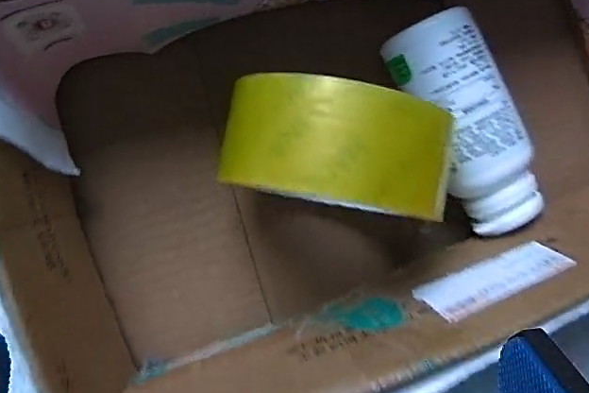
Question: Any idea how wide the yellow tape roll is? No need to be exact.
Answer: 4 centimetres, roughly.

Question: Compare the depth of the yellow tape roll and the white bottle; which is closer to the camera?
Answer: The yellow tape roll sits closer.

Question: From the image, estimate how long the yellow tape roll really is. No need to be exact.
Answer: around 9 centimetres

